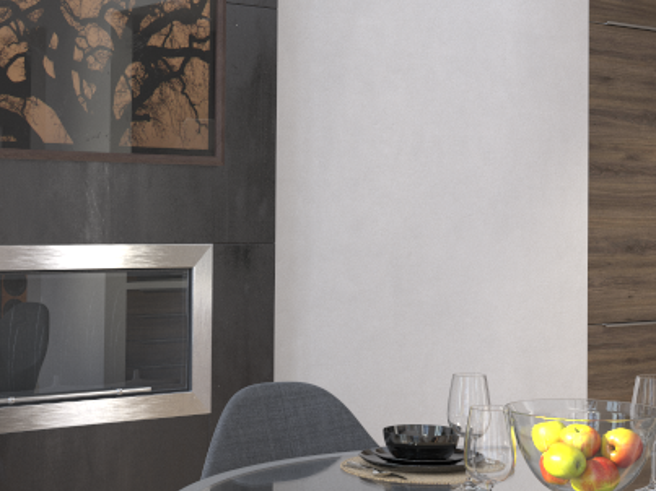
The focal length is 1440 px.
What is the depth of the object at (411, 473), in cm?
299.6
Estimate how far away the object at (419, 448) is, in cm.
300.4
